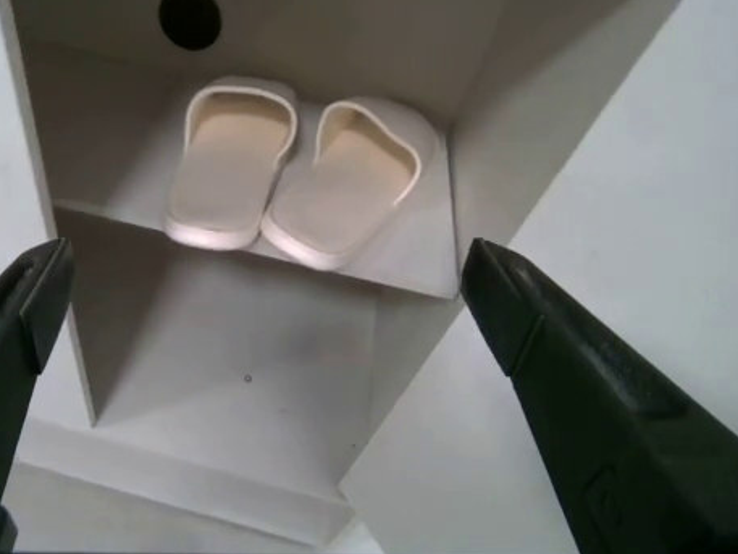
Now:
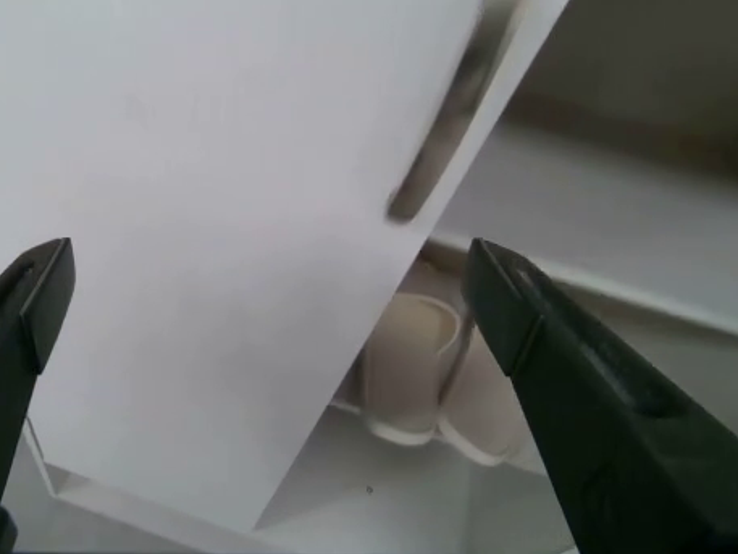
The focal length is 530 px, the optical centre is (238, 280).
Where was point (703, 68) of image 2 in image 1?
out of view
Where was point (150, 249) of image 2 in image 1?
out of view
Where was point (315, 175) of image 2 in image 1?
out of view
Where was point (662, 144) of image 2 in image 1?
out of view
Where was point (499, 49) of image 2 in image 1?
out of view
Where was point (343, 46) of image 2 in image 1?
out of view
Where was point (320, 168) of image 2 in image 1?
out of view
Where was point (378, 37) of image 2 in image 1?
out of view
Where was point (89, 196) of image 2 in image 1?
out of view
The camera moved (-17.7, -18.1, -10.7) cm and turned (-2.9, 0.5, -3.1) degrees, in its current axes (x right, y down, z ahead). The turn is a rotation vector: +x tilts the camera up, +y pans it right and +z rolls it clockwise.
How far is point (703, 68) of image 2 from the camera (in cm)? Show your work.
Match in image 1: out of view, so can't triangulate
Estimated depth: about 42.6 cm
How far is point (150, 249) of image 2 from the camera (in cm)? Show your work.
Match in image 1: out of view, so can't triangulate
Estimated depth: about 30.1 cm
